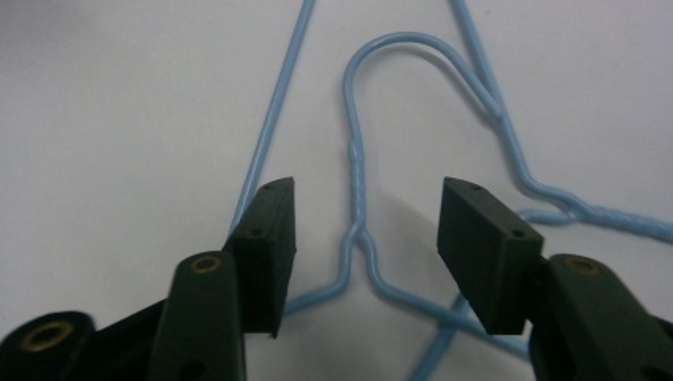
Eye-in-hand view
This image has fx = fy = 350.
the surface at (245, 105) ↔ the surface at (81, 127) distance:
2.9 inches
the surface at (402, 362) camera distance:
4.5 inches
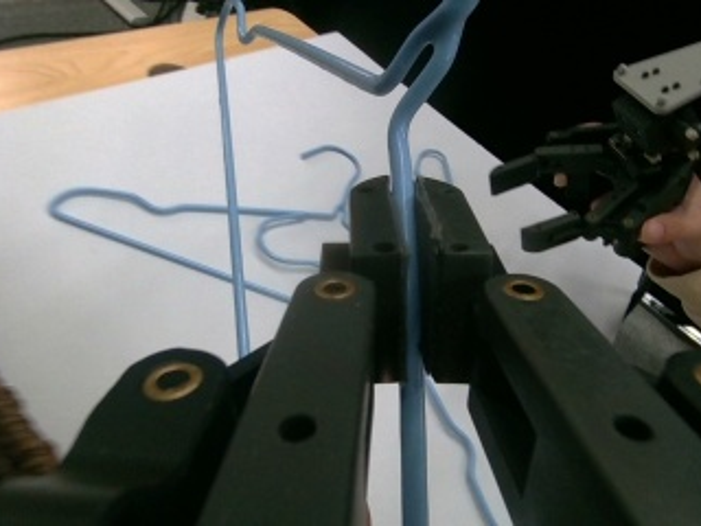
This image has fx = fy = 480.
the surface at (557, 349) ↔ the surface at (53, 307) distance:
12.5 inches
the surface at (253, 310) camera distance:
13.6 inches
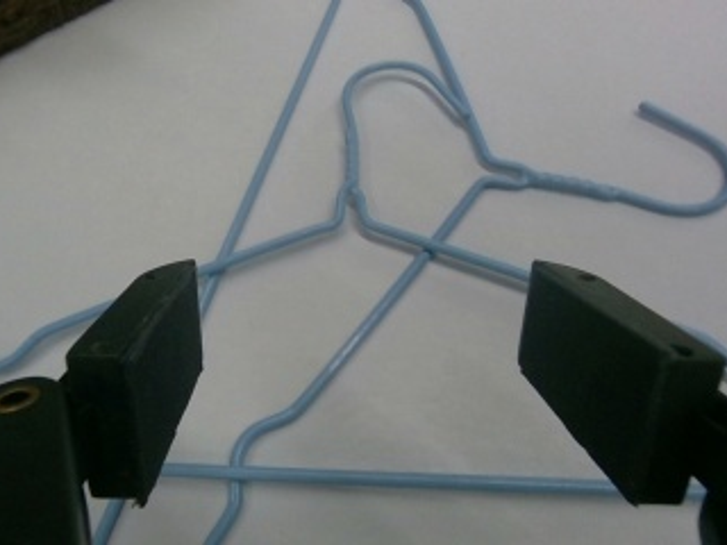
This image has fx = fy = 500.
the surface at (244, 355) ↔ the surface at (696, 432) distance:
5.7 inches
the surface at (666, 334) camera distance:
3.0 inches
